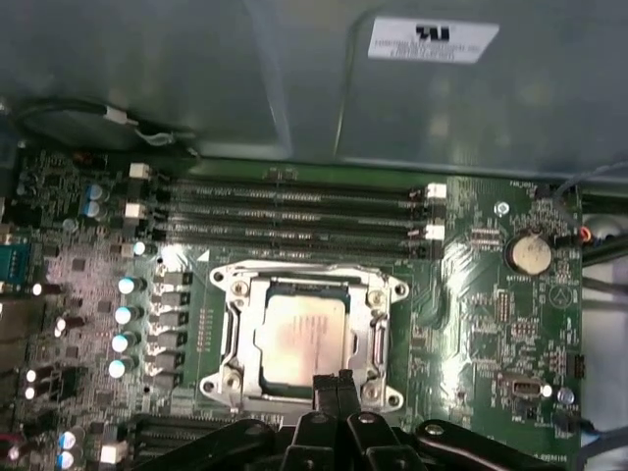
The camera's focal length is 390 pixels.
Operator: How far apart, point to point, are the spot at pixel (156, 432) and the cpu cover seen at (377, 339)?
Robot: The distance is about 11.9 cm.
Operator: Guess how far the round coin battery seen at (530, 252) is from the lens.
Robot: Around 19.8 cm.
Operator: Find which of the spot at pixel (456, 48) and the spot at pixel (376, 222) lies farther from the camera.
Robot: The spot at pixel (376, 222) is deeper.
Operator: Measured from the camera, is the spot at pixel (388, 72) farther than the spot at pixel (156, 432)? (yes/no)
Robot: No
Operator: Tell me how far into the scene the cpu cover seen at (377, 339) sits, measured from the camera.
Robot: I'd estimate 19.3 cm.
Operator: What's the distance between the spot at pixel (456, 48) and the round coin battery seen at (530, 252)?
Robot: Around 13.4 cm, point to point.
